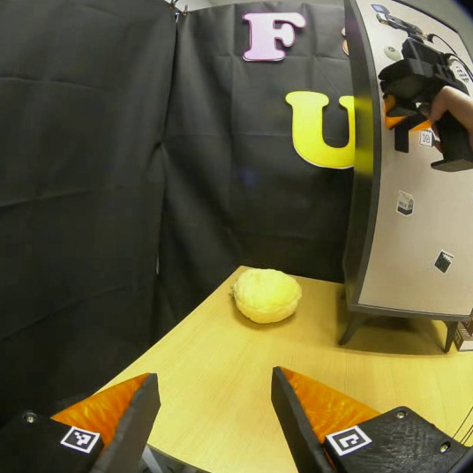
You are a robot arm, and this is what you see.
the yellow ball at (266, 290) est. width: 18 cm.
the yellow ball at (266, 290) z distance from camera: 70 cm.
